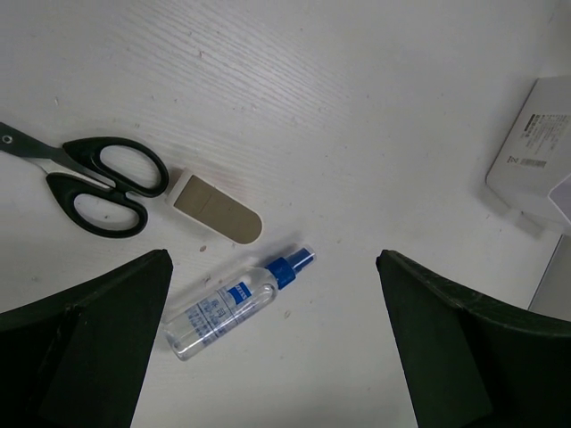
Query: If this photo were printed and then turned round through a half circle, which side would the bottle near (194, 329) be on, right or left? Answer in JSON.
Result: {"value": "right"}
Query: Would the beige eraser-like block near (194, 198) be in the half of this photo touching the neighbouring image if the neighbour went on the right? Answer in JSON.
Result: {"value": "no"}
